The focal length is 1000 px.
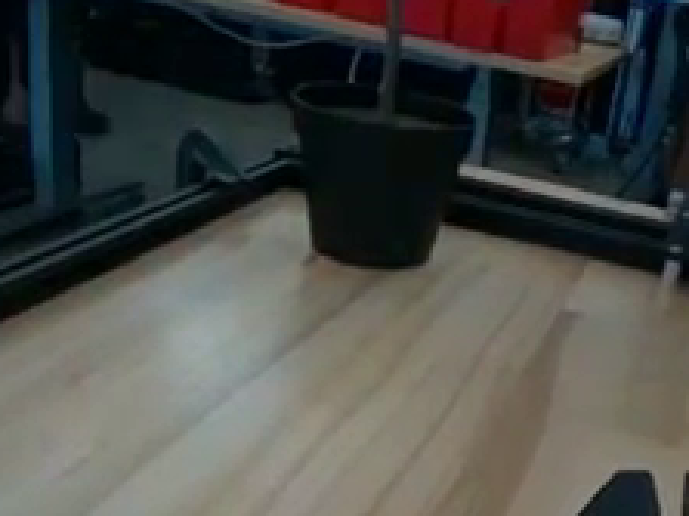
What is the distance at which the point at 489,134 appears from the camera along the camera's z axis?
2.570m

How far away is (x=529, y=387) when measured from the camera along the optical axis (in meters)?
0.525

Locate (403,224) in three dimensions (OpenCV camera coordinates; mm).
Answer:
(40, -22, 667)

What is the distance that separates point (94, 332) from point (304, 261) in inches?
6.55

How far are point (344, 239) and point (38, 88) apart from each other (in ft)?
8.821

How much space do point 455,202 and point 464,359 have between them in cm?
27.1

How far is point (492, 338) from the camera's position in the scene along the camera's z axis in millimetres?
580

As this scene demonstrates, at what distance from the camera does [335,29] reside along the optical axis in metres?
2.397

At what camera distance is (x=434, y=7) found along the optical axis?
7.451 feet

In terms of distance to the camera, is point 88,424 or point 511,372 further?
point 511,372

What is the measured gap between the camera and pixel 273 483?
0.424 meters

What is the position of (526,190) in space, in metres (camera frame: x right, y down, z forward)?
(0.154, -0.058, 0.843)

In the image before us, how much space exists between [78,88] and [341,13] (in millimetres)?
1141

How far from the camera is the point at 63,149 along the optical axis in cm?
330.4

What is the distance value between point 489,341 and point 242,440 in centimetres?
17.7

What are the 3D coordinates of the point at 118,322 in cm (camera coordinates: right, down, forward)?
(-11.3, 3.5, 56.4)

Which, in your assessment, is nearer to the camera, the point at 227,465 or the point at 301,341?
the point at 227,465

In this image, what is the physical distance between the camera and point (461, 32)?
2.263 meters

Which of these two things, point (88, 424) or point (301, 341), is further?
point (301, 341)

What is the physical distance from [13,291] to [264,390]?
15.3 cm

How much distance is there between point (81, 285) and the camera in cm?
60.6
